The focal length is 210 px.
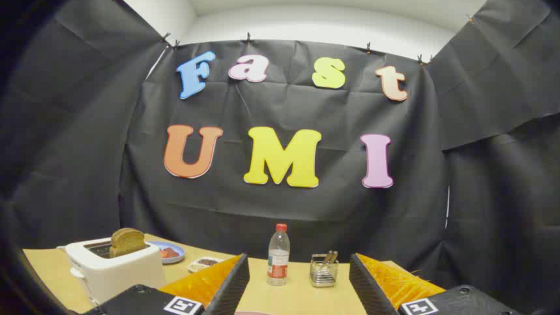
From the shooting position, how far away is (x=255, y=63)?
44.29 inches

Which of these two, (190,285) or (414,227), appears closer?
(190,285)

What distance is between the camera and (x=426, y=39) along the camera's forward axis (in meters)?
1.333

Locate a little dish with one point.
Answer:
[204, 263]

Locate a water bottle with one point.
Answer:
(278, 255)

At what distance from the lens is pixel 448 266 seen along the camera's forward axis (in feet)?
2.161

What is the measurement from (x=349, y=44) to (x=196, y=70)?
3.328ft

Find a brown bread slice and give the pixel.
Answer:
[127,242]

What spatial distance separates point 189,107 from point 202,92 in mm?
122

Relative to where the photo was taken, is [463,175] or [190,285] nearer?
[190,285]

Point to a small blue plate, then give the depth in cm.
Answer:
[168,252], 63.0 cm

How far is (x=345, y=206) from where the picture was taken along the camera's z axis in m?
0.940

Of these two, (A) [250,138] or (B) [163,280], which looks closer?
(B) [163,280]

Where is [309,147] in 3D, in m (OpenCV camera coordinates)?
(0.142, -0.059, 1.018)

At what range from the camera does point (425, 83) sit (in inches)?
40.25

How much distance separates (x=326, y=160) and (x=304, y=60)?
696 millimetres

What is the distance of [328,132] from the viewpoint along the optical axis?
3.386 feet

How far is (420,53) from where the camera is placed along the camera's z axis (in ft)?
3.626

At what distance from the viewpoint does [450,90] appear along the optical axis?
0.823m

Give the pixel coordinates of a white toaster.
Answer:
(113, 270)

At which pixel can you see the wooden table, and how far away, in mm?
(302, 302), 418 mm

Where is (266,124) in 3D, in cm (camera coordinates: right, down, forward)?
(-7.1, -19.1, 104.7)

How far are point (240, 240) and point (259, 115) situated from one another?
71.0 centimetres
